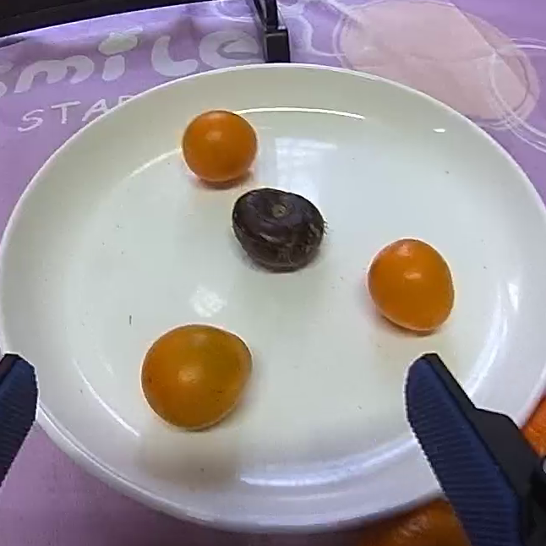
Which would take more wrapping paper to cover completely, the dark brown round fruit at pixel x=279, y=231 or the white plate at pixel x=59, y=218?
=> The white plate
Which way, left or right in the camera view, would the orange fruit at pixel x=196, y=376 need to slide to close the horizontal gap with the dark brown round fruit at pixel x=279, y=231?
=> Right
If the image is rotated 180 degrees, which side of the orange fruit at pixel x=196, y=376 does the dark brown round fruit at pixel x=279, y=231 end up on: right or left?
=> Left
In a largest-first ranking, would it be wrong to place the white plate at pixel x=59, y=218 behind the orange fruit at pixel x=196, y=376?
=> Yes
